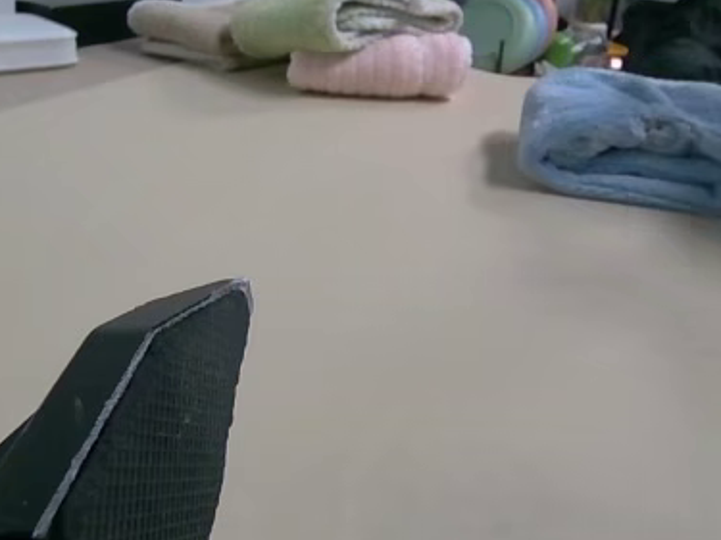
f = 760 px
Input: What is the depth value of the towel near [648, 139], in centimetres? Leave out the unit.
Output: 41.6
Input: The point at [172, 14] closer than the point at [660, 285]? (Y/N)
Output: N
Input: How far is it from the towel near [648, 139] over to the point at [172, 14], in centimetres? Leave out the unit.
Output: 43.9
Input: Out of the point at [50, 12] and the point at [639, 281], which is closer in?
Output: point at [639, 281]
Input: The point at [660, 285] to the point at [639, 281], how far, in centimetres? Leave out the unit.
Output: 0.9
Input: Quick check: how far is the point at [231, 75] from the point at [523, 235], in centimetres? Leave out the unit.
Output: 36.9
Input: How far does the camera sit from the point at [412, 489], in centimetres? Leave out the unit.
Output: 19.9
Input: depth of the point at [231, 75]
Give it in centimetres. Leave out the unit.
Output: 64.6
